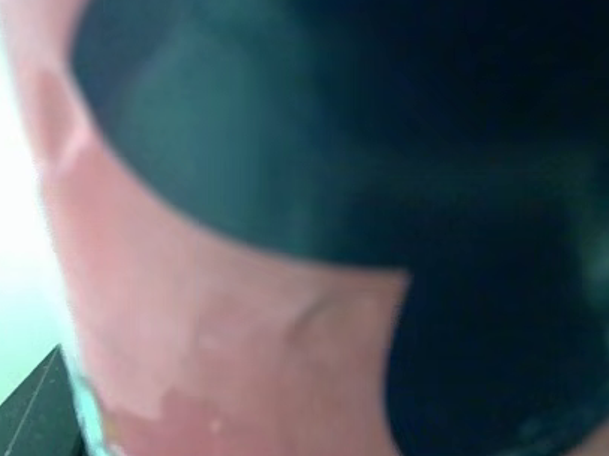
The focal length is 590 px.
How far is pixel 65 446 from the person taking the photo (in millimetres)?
62

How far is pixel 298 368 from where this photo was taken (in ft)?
0.206

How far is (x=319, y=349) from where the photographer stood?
2.50 inches

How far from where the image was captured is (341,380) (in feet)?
0.204

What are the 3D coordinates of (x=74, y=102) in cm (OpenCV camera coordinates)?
(-3.1, -1.7, 7.9)

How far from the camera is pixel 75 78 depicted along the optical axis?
0.079 metres

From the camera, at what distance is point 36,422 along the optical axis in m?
0.064

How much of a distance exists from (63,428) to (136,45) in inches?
1.82

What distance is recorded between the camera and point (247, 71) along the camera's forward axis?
0.069 m

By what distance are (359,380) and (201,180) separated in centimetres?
2.9

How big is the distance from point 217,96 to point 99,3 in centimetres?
2.3

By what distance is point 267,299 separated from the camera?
0.216 feet

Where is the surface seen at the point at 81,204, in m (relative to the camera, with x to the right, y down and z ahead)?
(-0.030, -0.003, 0.078)

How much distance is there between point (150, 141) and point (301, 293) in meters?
0.027

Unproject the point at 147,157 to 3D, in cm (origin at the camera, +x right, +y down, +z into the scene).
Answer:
(-2.0, -0.9, 7.3)

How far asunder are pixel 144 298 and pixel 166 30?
0.108ft

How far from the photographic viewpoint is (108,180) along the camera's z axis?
75 millimetres
